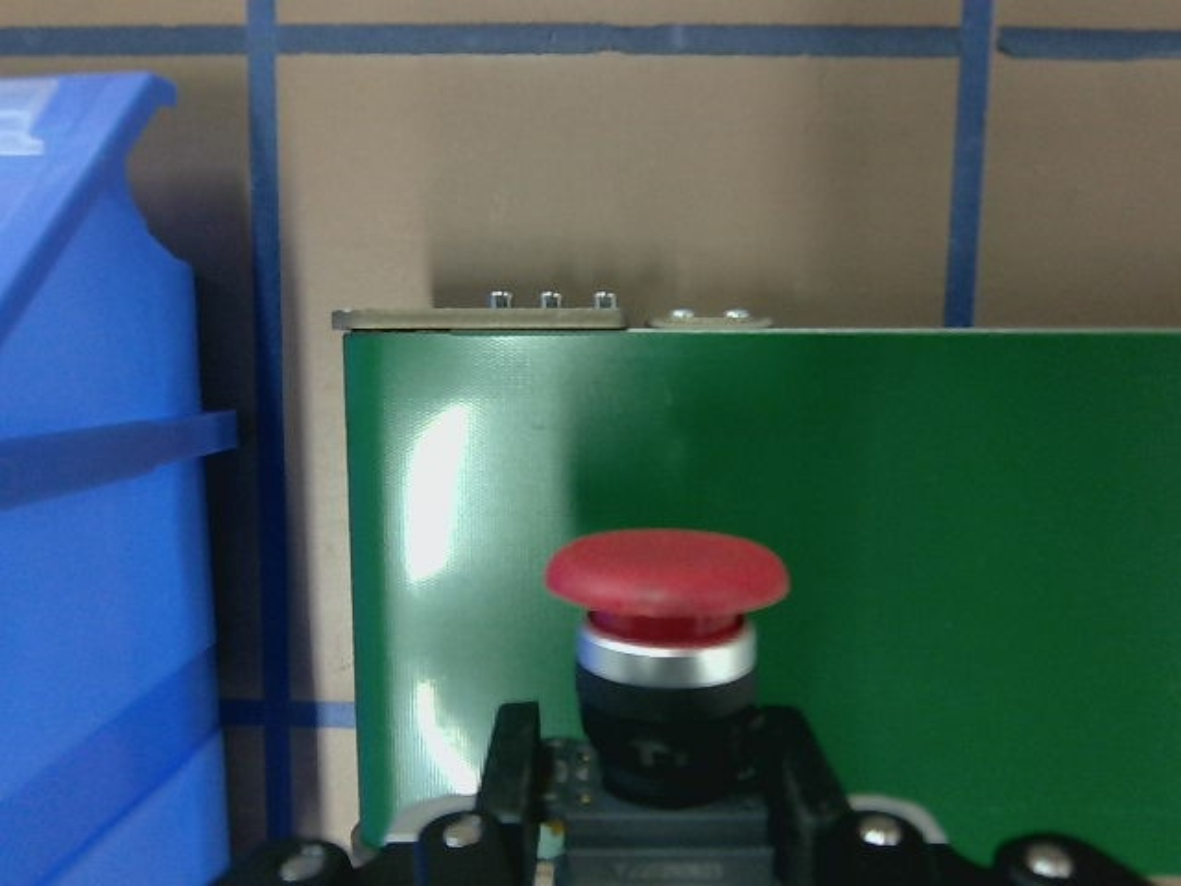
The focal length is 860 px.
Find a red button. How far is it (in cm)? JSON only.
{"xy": [654, 586], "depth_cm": 13.1}
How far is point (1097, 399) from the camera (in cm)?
22.8
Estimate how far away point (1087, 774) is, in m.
0.238
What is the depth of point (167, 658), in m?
0.276
